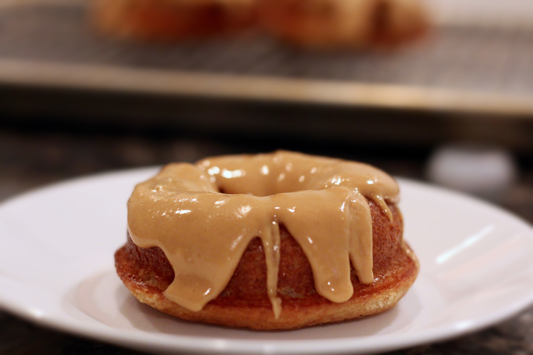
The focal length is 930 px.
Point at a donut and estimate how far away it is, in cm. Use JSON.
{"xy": [266, 240], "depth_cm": 25.8}
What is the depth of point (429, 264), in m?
0.307
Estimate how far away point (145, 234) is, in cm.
26.3
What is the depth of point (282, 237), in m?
0.260
